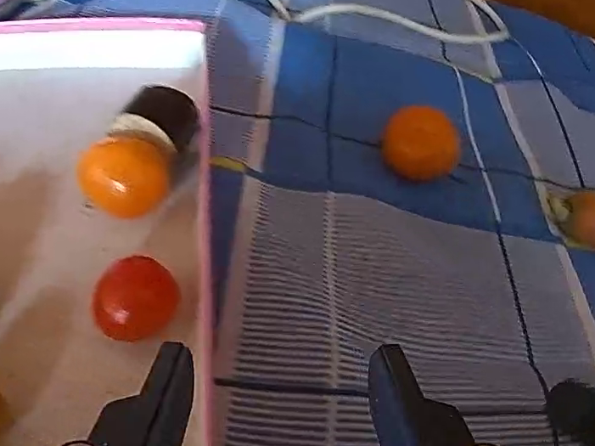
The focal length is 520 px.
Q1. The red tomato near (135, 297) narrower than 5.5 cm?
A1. yep

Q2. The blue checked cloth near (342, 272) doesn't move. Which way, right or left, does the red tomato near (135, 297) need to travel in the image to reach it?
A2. right

